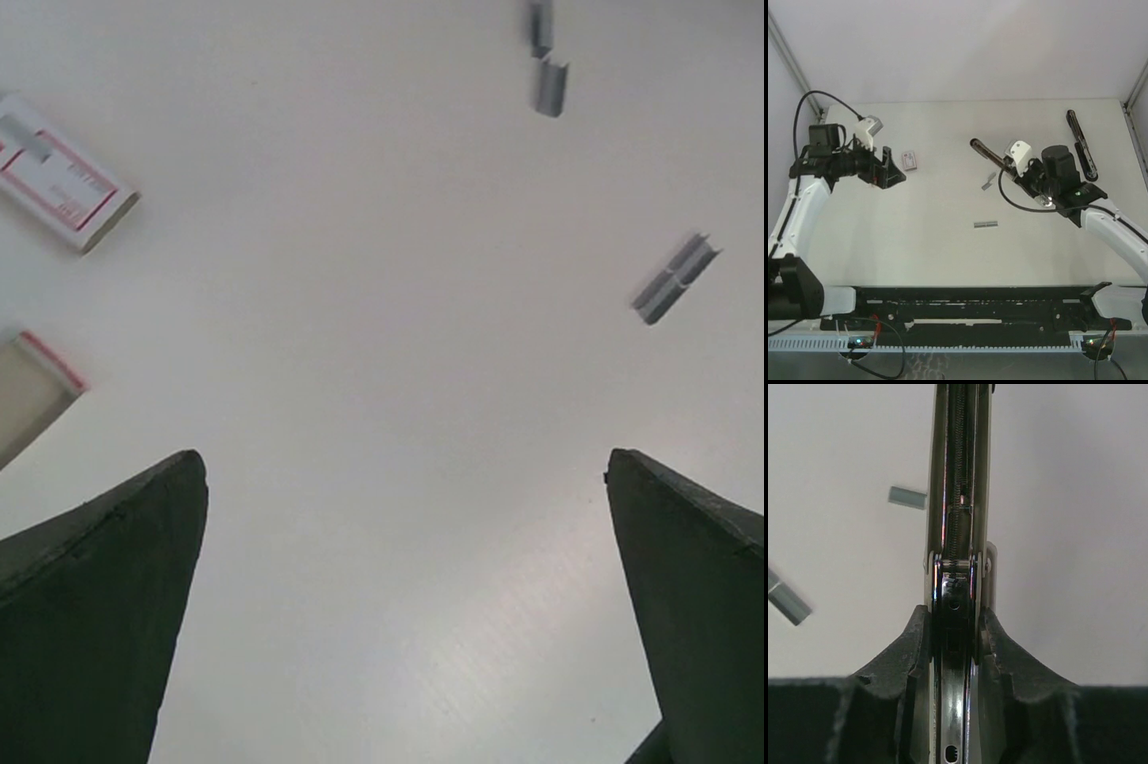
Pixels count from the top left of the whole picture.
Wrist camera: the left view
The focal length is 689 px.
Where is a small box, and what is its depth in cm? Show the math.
Position in the image: (46, 171)
Edge pixels: (19, 204), (70, 143)
Apparent size = sqrt((70 - 19)^2 + (204 - 143)^2) = 80 px
Actual size: about 3.6 cm
Distance from the camera = focal length * actual size / apparent size = 689 * 3.6 / 80 = 31.0 cm
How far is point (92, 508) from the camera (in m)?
0.108
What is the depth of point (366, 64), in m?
0.372
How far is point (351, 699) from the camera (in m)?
0.335
